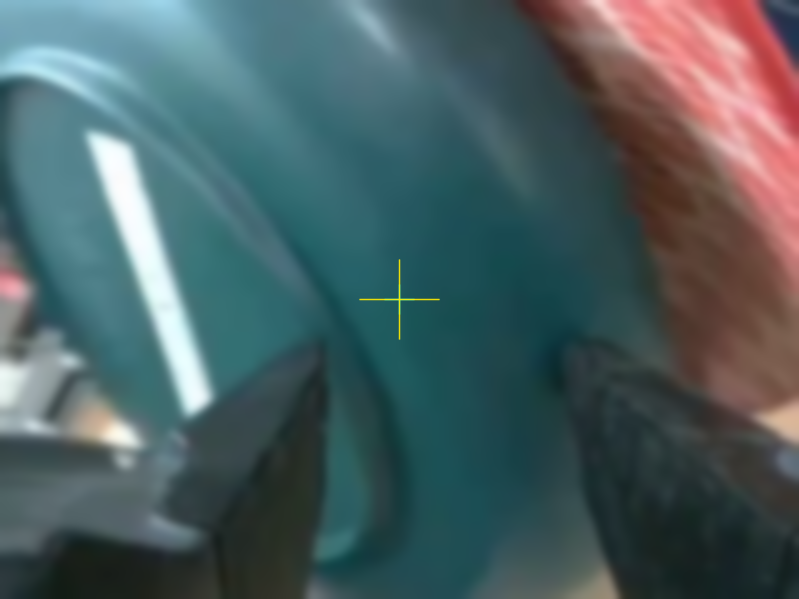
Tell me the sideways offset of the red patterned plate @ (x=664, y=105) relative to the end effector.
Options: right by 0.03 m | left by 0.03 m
right by 0.03 m
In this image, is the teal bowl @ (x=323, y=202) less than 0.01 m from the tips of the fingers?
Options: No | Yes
No
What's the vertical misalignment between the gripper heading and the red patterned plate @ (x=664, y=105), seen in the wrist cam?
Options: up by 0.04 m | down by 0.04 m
up by 0.04 m
